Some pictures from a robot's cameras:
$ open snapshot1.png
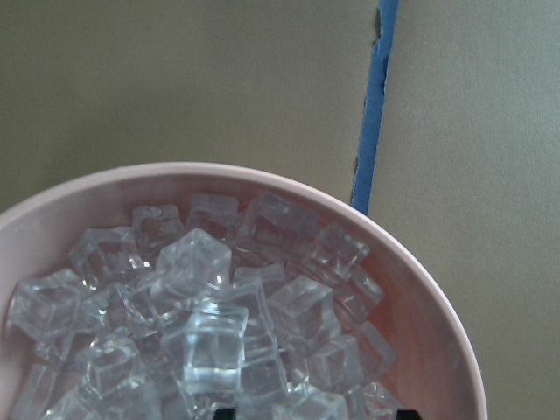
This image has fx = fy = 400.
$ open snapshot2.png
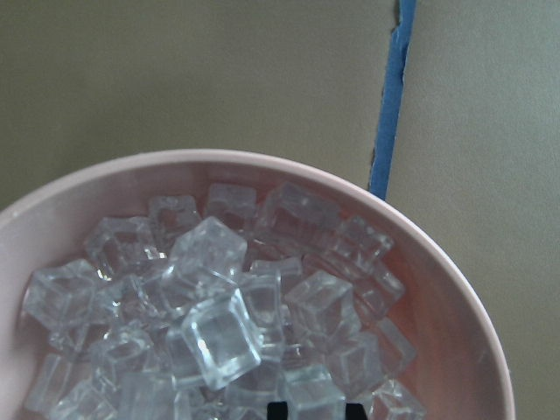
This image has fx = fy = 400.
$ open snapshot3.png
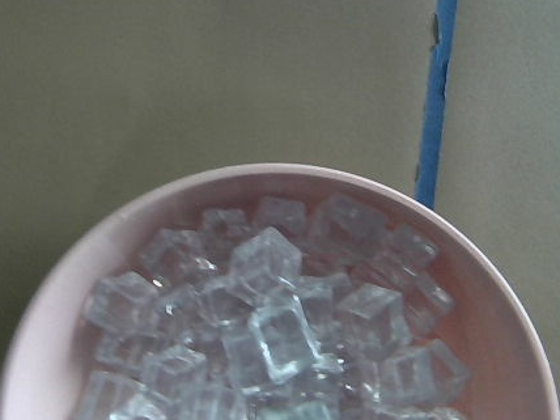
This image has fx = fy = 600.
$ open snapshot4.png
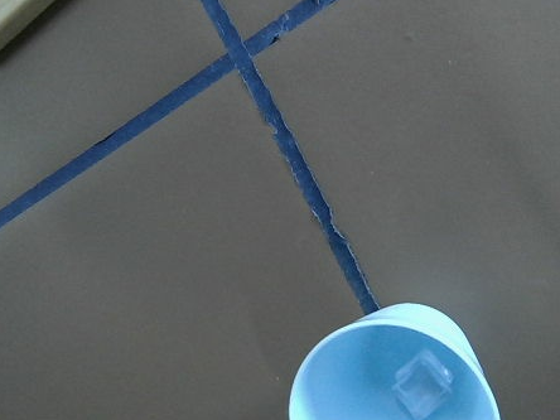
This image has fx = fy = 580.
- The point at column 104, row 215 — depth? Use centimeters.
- 34.8 cm
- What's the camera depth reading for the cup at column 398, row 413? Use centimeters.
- 27.7 cm
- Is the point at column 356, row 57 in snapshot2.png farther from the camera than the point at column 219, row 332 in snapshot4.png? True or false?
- false
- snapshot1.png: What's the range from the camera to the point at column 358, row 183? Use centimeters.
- 22.3 cm
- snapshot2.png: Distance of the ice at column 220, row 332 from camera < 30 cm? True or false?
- true
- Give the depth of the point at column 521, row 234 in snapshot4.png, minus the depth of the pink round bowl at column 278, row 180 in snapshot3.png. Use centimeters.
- 4.9 cm
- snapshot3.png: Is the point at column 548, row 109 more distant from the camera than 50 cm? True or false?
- false
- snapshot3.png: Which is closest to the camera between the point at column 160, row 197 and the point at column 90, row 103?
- the point at column 160, row 197
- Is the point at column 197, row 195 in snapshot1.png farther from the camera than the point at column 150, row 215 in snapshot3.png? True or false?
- false
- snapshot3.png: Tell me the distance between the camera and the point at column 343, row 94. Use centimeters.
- 31.1 cm
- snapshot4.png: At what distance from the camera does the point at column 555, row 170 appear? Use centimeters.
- 26.6 cm
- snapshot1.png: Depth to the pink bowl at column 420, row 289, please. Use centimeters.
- 13.5 cm
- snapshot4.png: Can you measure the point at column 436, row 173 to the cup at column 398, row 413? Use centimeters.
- 11.6 cm
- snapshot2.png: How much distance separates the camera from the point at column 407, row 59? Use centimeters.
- 21.0 cm
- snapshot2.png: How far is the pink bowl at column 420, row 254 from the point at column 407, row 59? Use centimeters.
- 12.3 cm
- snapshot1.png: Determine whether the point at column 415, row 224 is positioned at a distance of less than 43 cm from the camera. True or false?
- true
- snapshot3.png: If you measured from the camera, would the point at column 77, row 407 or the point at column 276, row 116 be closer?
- the point at column 77, row 407
